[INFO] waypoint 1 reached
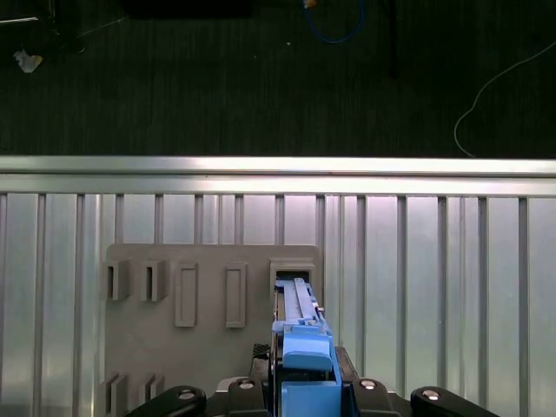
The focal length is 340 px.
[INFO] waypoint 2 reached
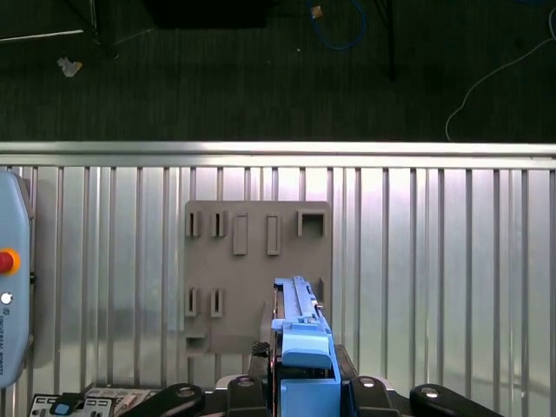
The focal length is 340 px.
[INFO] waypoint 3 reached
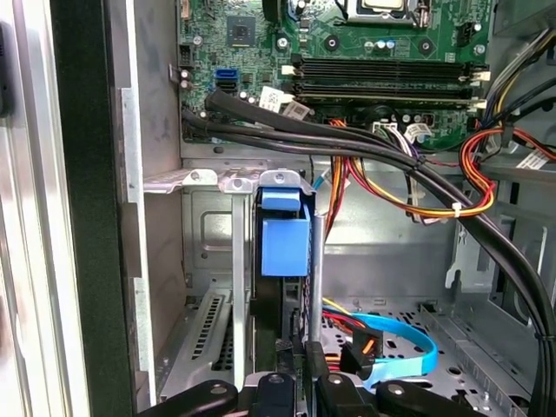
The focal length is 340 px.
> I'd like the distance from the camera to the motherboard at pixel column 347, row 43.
Approx. 269 mm.
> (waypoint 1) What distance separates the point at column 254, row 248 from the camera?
Approx. 327 mm.
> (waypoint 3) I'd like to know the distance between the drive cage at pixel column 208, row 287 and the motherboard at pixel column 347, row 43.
Approx. 241 mm.
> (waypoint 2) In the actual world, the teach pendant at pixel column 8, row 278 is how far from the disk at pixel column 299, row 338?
Approx. 503 mm.
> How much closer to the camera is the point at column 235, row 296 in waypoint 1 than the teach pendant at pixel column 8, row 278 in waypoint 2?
140 mm.
